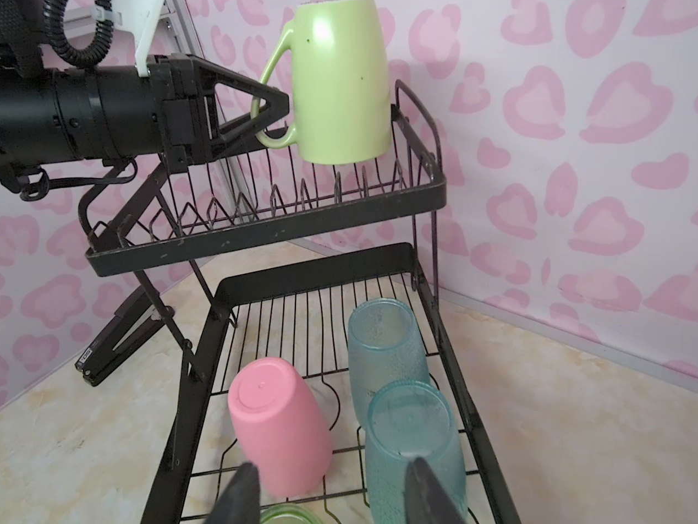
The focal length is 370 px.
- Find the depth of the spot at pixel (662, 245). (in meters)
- Roughly 0.364 m from the viewpoint.
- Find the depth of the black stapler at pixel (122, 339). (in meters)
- Roughly 0.543 m from the viewpoint.
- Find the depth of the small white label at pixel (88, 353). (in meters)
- Roughly 0.498 m from the viewpoint.
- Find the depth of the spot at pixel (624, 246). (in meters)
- Roughly 0.386 m from the viewpoint.
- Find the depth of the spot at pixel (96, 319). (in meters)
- Roughly 0.647 m from the viewpoint.
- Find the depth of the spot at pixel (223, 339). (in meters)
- Roughly 0.494 m from the viewpoint.
